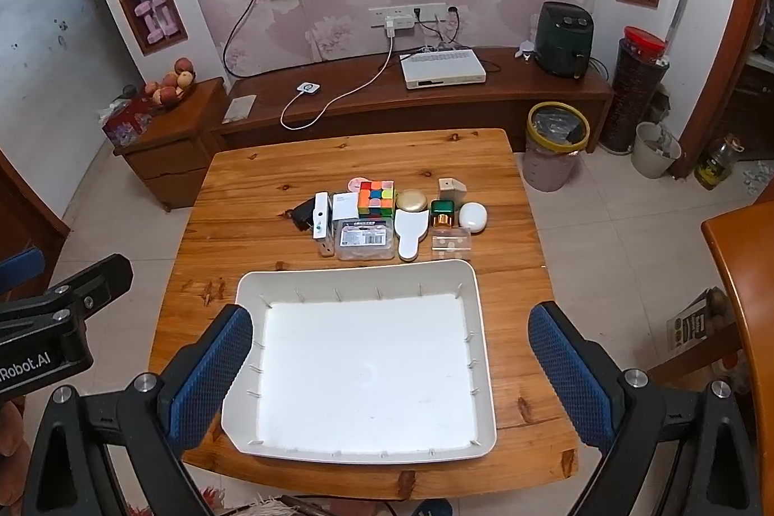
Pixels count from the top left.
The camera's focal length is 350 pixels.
Input: Would you mind estimating how wide the scrambled puzzle cube is?
Options: 2.9 cm | 5.5 cm
Output: 5.5 cm
Input: Find the distance between the white tray and the camera.
Options: 42.9 cm | 89.2 cm
Output: 42.9 cm
Input: How far do you reckon the white tray located at x=365, y=365 is from the scrambled puzzle cube located at x=375, y=194?
Options: 76.8 cm | 25.5 cm | 133.4 cm | 44.3 cm
Output: 25.5 cm
